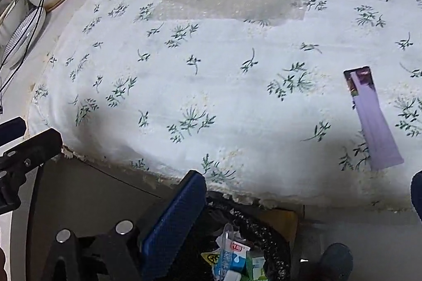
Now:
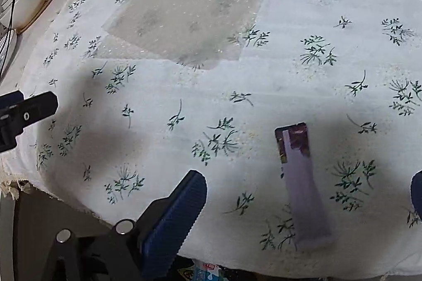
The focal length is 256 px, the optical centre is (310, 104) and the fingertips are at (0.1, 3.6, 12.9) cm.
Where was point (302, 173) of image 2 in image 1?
[371, 104]
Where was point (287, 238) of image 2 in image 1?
[363, 160]
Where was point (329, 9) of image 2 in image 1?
out of view
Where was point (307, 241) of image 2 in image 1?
[380, 162]
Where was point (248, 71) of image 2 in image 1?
[313, 28]
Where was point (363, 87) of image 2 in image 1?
[409, 44]
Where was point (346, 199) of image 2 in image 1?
[408, 127]
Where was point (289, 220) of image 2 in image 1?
[363, 144]
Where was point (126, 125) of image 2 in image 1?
[193, 72]
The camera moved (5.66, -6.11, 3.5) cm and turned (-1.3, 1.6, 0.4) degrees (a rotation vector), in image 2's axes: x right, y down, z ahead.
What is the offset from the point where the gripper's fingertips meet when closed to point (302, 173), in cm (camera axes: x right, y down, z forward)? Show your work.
Match in image 1: (371, 104)
Lens distortion: small
Without the rotation = (371, 104) rotated by (1.3, -1.6, -0.4) degrees = (363, 98)
Shift in y = 98 - 173 = -75 px
Pixels from centre = 98 - 104 = -6 px
Depth = (focal length * move down - pixels from centre * move ahead) / shift = (256 * (-6.11) - (-6) * 3.5) / (-75) = (-1564.16 - (-21)) / (-75) = -1543.16 / (-75) = 20.6 cm
Right of the camera ~ -0.7 cm
Down from the camera ~ 5.7 cm
From the fingertips = (right, down, depth) - fingertips = (-0.7, 5.7, 20.6) - (0.1, 3.6, 12.9) = (-0.8, 2.1, 7.7) cm
Is that point where the fingertips would close? no
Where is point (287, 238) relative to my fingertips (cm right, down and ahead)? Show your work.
Match in image 1: (363, 160)
Lens distortion: too large to triangulate
Depth by eye ~ 17.7 cm
Right of the camera ~ -1.8 cm
Down from the camera ~ 10.4 cm
From the fingertips = (right, down, depth) - fingertips = (-1.8, 10.4, 17.7) - (0.1, 3.6, 12.9) = (-1.9, 6.8, 4.8) cm
Is that point where the fingertips would close? no
